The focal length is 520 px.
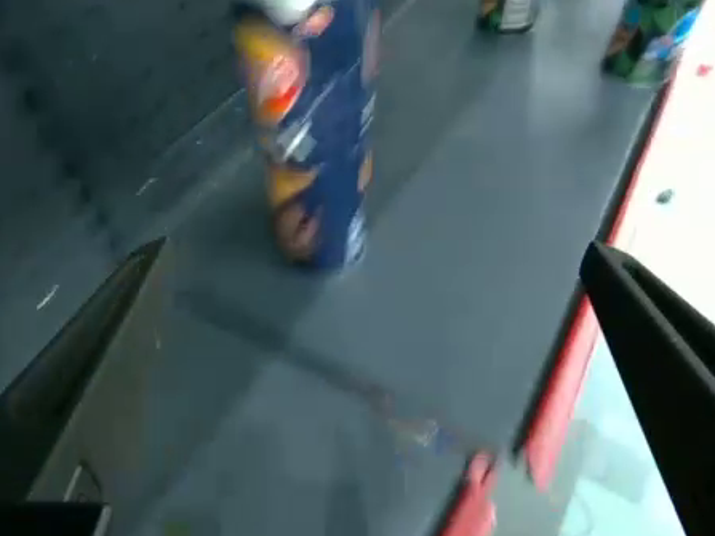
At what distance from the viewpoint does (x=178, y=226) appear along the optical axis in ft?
1.364

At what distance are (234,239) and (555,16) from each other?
0.469 m

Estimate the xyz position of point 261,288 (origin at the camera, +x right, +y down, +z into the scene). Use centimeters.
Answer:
(-6.9, 1.5, 37.6)

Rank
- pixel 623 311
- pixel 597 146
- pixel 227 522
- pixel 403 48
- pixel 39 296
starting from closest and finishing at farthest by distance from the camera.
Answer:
1. pixel 623 311
2. pixel 227 522
3. pixel 39 296
4. pixel 597 146
5. pixel 403 48

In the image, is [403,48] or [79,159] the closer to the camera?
[79,159]

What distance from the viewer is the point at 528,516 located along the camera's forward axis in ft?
0.987

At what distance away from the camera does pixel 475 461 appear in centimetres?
30.2

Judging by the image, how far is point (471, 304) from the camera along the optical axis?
365mm

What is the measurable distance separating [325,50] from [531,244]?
0.222 m

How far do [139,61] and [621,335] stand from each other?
1.124 feet

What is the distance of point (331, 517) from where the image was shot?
0.282 meters

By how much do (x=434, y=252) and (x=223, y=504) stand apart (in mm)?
222

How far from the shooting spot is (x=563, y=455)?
0.325 metres

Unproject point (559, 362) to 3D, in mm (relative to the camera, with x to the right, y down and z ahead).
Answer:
(129, 61, 342)

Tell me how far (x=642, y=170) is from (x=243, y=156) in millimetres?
341

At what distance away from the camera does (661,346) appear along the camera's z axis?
0.317 feet

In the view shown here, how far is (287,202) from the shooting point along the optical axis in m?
0.329

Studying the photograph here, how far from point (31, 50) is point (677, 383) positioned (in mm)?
331

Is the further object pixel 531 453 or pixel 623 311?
pixel 531 453

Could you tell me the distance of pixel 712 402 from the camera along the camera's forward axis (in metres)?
0.083

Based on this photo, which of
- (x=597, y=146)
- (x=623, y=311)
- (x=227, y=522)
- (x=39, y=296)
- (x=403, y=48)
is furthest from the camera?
(x=403, y=48)

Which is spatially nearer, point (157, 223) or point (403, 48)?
point (157, 223)

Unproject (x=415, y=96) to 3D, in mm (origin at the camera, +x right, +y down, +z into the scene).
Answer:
(55, -167, 519)
